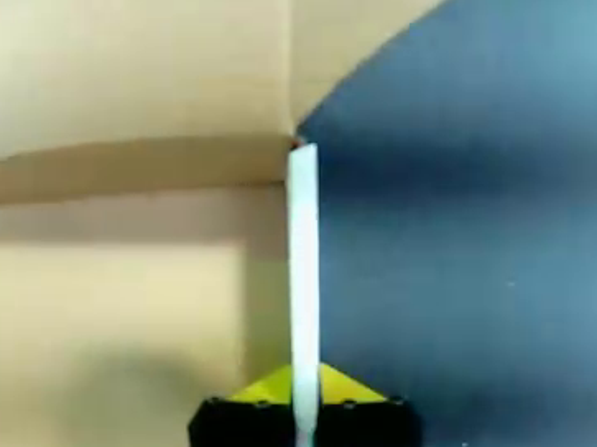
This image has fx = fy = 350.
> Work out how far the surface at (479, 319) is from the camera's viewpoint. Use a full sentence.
From the look of it, the surface at (479, 319) is 4.2 in from the camera.
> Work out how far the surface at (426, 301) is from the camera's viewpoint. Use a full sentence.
From the look of it, the surface at (426, 301) is 4.2 in from the camera.
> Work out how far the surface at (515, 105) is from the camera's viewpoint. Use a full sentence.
From the look of it, the surface at (515, 105) is 4.3 in from the camera.
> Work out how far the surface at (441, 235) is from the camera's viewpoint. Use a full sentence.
From the look of it, the surface at (441, 235) is 4.2 in from the camera.
